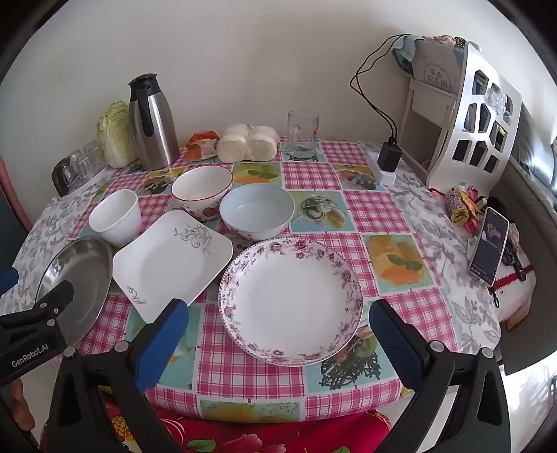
the white squarish bowl @ (258, 211), width
Report lengths in cm.

11.1 cm

Give me the depth of the white squarish bowl @ (258, 211). Report lengths in cm.

35.6 cm

Say the depth of the square white plate @ (178, 255). Report lengths in cm.

31.7 cm

